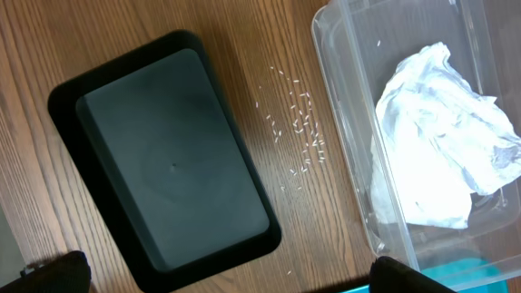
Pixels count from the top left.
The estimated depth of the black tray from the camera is 14.5 in.
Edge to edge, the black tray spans 7.5 in.
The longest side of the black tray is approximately 11.3 in.
